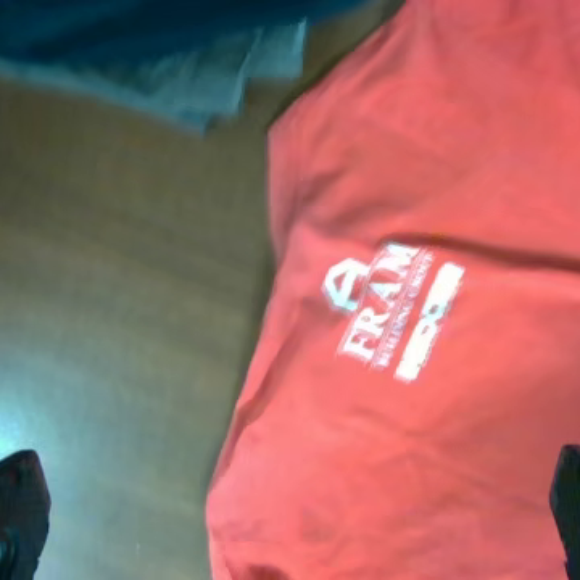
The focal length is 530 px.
**Question:** Tell me the sideways offset of the cloth at pixel (545, 202) relative to the end effector.
(a) left 19.3cm
(b) right 19.3cm
**Answer:** (b)

**Question:** how far forward along the gripper's axis is the cloth at pixel (545, 202) relative to the finger tips
(a) 33.3cm
(b) 5.4cm
(c) 9.9cm
(d) 18.2cm
**Answer:** (a)

